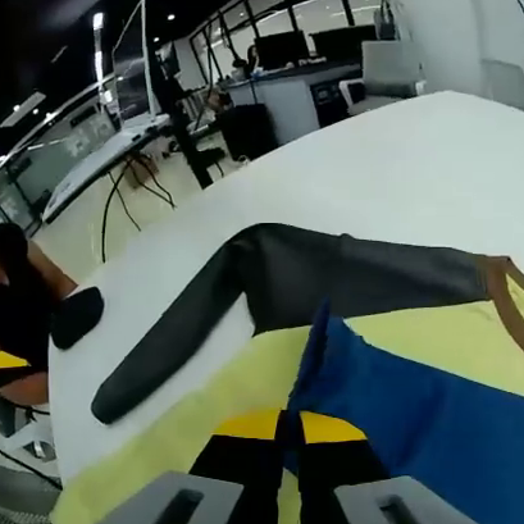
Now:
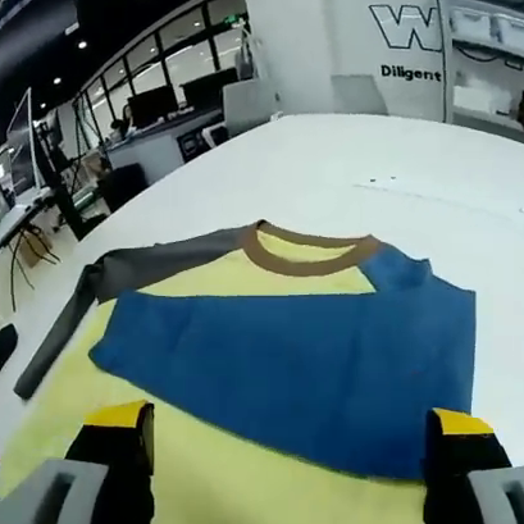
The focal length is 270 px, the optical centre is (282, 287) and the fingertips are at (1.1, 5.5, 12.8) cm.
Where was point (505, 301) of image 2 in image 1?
out of view
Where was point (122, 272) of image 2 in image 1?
[289, 268]
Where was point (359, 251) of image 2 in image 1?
out of view
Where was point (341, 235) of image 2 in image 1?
out of view
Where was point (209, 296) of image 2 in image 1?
[456, 378]
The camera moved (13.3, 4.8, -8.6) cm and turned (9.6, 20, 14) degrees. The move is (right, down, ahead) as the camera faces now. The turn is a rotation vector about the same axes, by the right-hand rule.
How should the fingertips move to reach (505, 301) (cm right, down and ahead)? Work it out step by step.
Same point in image 1: out of view, so can't triangulate
Estimated depth ≈ 17.4 cm
Right of the camera ≈ 19.2 cm
Down from the camera ≈ 1.2 cm
From the fingertips = (right, down, depth) − fingertips = (19.2, 1.2, 17.4) − (1.1, 5.5, 12.8) = (18.1, -4.3, 4.6) cm
If I closed now, would that point be between the fingertips? no
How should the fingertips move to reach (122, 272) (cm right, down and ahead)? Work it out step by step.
Same point in image 1: (289, 268)
Lens distortion: too large to triangulate
Estimated depth ≈ 28.3 cm
Right of the camera ≈ -19.2 cm
Down from the camera ≈ -1.8 cm
From the fingertips = (right, down, depth) − fingertips = (-19.2, -1.8, 28.3) − (1.1, 5.5, 12.8) = (-20.3, -7.3, 15.5) cm
If I closed now, would that point be between the fingertips? no
